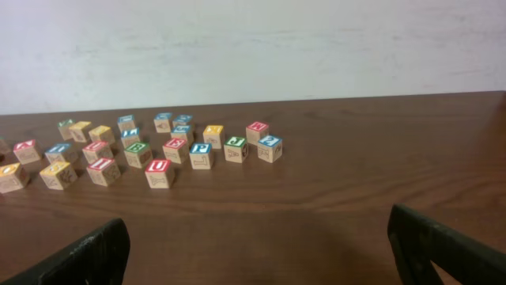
* **left/right shift for the block at (160, 174):** 5.0 inches left.
